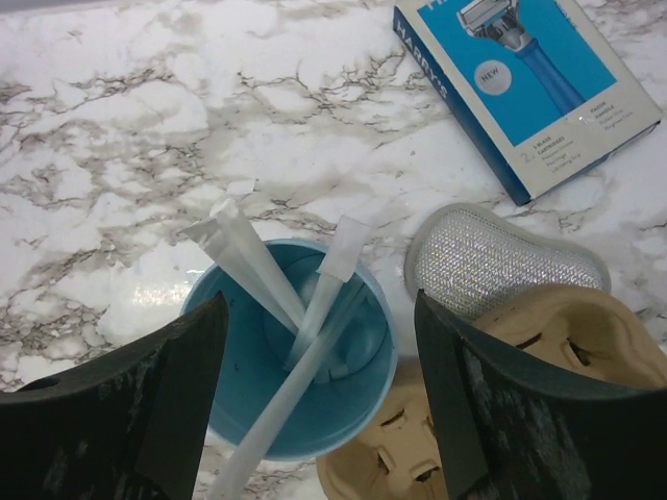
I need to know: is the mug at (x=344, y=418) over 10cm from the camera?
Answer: Yes
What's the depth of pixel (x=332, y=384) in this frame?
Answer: About 31.9cm
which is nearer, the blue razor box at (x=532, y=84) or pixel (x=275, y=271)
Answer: Pixel (x=275, y=271)
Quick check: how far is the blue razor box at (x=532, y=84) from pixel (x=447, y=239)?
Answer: About 13.3cm
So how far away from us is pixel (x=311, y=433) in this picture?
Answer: About 21.0cm
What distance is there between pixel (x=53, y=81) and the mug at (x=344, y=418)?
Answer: About 40.8cm
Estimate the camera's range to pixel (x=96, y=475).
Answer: About 7.0cm
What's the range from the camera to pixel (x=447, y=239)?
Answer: About 32.3cm
